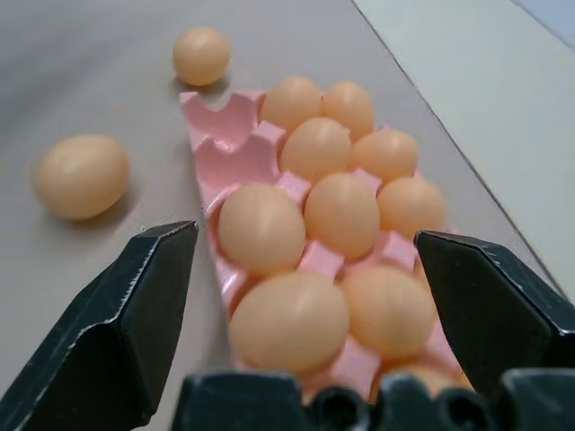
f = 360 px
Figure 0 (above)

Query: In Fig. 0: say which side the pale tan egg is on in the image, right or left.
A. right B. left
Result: B.
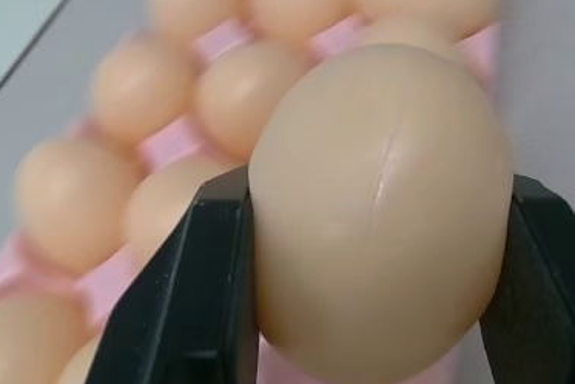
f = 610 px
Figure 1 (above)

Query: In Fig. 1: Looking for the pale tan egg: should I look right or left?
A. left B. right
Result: B.
